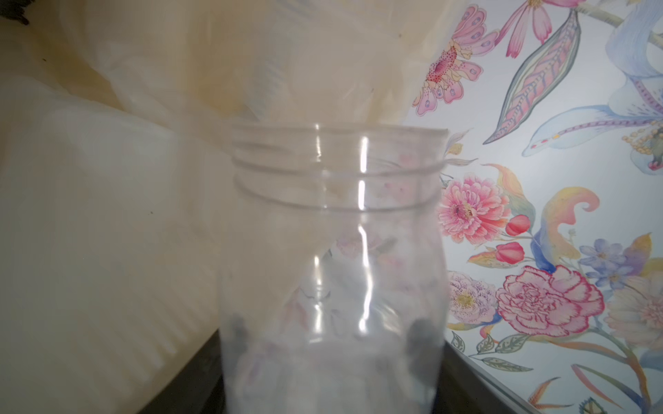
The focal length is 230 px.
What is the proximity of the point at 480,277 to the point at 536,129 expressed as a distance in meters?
0.285

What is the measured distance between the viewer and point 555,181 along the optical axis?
0.361 m

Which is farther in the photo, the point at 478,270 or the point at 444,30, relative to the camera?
the point at 478,270

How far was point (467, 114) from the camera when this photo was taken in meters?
0.376

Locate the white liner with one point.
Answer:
(180,53)

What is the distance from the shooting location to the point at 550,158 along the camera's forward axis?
352 mm

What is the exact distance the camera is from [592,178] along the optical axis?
0.340 metres

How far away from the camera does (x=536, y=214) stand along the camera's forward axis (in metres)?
0.390

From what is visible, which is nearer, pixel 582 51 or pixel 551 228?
pixel 582 51

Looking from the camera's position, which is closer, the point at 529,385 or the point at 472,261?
the point at 472,261

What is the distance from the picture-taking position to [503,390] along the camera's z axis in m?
0.559

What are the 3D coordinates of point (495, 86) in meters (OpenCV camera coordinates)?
(0.257, -0.157, 0.346)

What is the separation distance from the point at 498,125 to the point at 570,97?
0.269 ft

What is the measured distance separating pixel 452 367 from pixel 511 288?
53.1cm

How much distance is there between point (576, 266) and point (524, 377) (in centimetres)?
30.8

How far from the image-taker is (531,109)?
33.8cm

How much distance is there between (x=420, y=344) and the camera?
84 millimetres

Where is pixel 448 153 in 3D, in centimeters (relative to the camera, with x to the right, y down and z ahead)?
(22.1, -7.6, 41.3)
